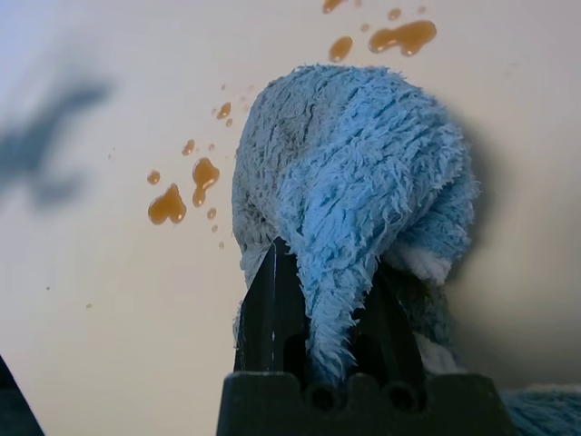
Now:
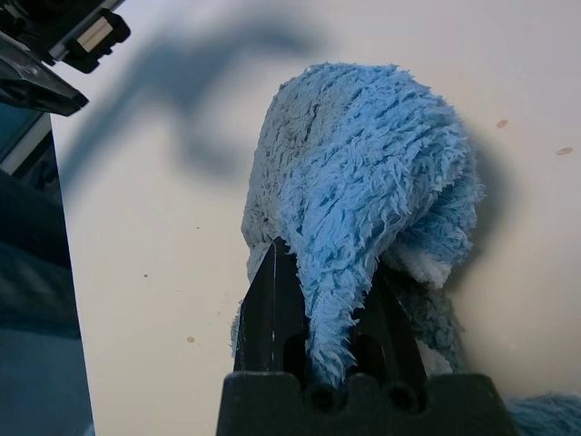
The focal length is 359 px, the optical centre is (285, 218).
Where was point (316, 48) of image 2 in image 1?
[133, 96]
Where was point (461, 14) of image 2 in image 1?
[199, 47]
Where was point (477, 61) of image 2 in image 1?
[209, 69]
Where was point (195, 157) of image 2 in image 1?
[74, 199]
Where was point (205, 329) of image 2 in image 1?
[102, 297]
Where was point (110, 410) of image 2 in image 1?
[51, 393]
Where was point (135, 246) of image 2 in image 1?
[46, 279]
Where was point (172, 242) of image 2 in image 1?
[70, 261]
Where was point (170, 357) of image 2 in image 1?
[84, 329]
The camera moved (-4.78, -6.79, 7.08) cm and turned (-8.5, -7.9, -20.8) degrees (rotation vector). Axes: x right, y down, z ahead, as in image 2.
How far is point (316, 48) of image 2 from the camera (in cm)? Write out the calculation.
Match in image 1: (133, 96)
Lens distortion: small
Corrected for the turn = (133, 96) rotated by (8.5, 7.9, 20.8) degrees = (242, 0)
Parallax in x = 242 − 316 = -74 px
Pixels from centre = 242 − 285 = -43 px
Depth = (focal length × move right − pixels from centre × move ahead) / parallax = (359 × (-4.78) − (-43) × 7.08) / (-74) = (-1716.02 − (-304.44)) / (-74) = -1411.58 / (-74) = 19.1 cm
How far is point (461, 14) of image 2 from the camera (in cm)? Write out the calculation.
Match in image 1: (199, 47)
Lens distortion: small
Corrected for the turn = (199, 47) rotated by (8.5, 7.9, 20.8) degrees = (325, -33)
Parallax in x = 325 − 461 = -136 px
Pixels from centre = 325 − 285 = 40 px
Depth = (focal length × move right − pixels from centre × move ahead) / parallax = (359 × (-4.78) − 40 × 7.08) / (-136) = (-1716.02 − 283.2) / (-136) = -1999.22 / (-136) = 14.7 cm
